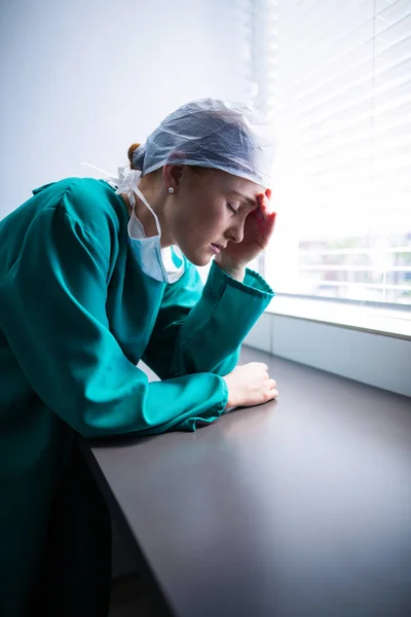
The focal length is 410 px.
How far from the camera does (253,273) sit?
959mm

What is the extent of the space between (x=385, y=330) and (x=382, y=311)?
166 millimetres

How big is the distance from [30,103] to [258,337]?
41.6 inches

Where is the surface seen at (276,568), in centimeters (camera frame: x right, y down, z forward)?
(7, 24, 38)

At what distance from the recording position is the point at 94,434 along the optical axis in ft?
2.11

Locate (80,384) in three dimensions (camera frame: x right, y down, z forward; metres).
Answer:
(-0.19, 0.11, 0.61)

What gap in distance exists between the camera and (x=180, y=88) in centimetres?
152

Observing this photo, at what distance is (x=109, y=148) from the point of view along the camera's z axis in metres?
1.43

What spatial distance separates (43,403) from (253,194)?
1.83 ft

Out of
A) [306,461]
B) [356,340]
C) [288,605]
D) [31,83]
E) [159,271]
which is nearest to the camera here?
[288,605]

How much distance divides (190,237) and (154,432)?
0.38m

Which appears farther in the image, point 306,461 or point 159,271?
point 159,271

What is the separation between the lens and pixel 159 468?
59 centimetres

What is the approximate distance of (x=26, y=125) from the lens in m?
1.30

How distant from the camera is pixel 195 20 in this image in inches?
59.8

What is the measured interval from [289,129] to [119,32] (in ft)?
2.16

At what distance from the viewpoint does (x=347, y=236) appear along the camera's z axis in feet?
4.00

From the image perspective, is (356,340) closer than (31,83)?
Yes

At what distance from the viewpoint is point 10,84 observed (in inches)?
49.8

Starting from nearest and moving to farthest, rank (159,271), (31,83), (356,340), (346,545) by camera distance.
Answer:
(346,545) < (159,271) < (356,340) < (31,83)

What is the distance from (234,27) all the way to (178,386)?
58.8 inches

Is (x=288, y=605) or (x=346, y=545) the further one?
(x=346, y=545)

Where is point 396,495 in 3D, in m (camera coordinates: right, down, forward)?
(0.24, 0.23, 0.52)
